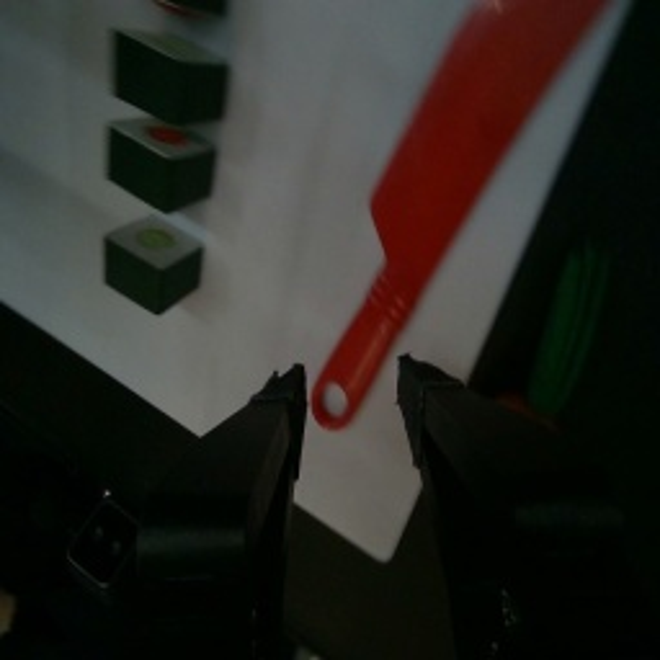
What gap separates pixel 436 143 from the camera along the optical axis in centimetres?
18.4

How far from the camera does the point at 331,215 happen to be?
0.22m

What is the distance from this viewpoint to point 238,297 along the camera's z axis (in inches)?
9.79

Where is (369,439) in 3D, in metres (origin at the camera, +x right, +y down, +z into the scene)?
(0.022, 0.048, 0.238)

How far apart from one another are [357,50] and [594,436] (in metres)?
0.18

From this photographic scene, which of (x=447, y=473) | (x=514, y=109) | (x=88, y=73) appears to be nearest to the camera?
(x=447, y=473)

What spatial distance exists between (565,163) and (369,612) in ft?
0.75

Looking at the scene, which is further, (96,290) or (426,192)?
(96,290)

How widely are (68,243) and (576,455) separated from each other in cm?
31.8

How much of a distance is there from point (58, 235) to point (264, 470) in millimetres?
277

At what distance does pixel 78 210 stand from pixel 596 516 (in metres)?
0.31

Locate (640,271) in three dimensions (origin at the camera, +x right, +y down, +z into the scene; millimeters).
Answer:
(136, -19, 176)

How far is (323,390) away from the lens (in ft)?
0.76

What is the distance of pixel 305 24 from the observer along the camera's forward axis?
0.20 metres

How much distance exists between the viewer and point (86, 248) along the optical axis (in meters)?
0.28

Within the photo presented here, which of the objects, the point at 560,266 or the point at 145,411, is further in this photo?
the point at 145,411

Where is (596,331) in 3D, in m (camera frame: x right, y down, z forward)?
(0.124, 0.000, 0.187)

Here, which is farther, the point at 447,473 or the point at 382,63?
the point at 382,63

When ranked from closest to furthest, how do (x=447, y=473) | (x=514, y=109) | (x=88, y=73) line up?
(x=447, y=473) < (x=514, y=109) < (x=88, y=73)

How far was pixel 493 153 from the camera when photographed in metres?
0.18

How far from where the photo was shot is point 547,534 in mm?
70

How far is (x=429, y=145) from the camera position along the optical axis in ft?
0.61

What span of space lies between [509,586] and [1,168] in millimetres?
359
